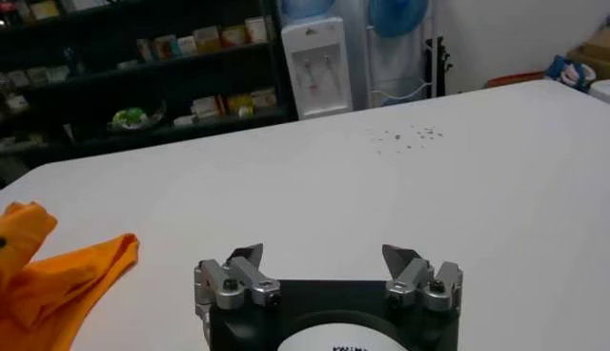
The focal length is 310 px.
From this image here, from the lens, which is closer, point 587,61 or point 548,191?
point 548,191

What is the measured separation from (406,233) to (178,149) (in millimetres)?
538

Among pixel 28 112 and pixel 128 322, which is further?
pixel 28 112

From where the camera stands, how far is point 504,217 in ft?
1.12

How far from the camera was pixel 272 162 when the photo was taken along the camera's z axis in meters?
0.55

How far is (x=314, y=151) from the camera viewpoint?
0.56 meters

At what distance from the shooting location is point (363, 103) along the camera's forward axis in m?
2.03

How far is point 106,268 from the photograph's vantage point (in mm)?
388

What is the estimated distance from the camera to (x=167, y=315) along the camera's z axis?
12.49 inches

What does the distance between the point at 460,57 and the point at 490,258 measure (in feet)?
6.21

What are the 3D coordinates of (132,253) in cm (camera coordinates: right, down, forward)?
(-22.9, 9.9, 40.5)

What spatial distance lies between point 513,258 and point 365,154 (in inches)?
10.50

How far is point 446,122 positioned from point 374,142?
13.9 centimetres

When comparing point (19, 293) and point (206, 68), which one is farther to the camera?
point (206, 68)

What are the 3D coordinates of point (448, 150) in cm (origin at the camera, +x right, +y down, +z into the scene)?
(21.6, -4.1, 48.0)

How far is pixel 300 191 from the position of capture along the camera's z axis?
46.3cm

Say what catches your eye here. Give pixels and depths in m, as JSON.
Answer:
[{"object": "T-shirt", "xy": [56, 276], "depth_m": 0.348}]

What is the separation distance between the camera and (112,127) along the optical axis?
6.239ft
